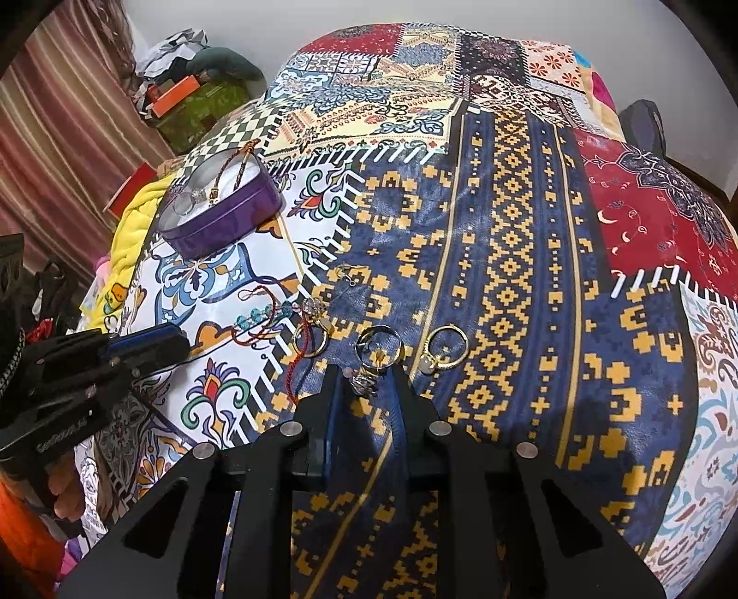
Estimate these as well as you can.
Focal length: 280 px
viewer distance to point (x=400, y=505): 86 millimeters
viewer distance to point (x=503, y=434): 80 millimeters
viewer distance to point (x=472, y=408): 97 millimeters
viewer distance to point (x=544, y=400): 79 millimeters
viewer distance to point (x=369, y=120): 189 millimeters
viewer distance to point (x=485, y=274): 134 millimeters
